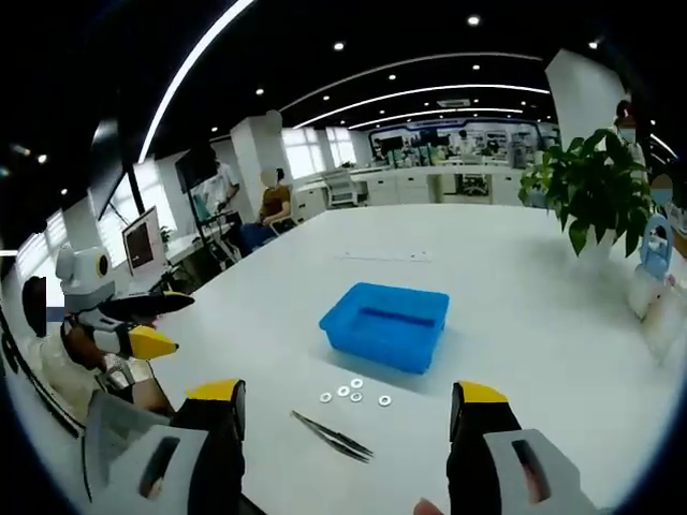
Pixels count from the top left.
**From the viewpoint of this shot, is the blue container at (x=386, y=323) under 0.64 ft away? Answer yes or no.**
No

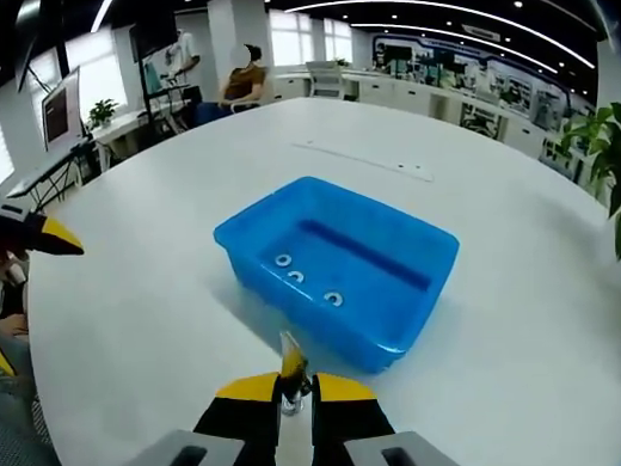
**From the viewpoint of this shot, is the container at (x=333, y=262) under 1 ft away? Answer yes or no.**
Yes

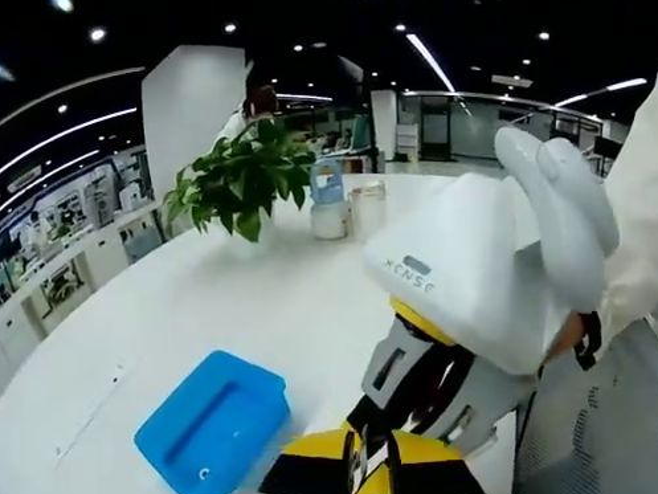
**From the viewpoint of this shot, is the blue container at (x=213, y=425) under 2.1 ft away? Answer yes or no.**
Yes

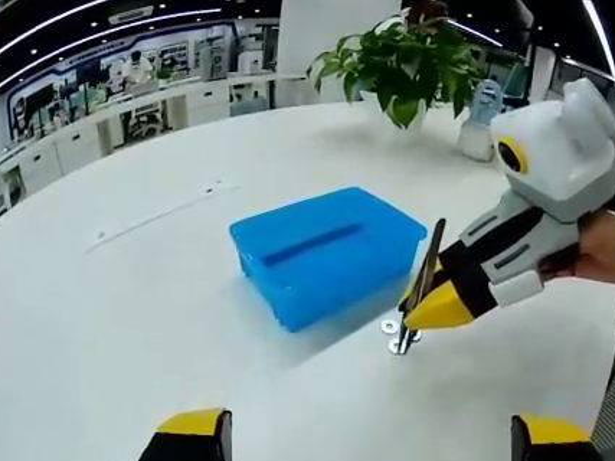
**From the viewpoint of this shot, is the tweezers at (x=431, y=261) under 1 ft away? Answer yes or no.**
Yes

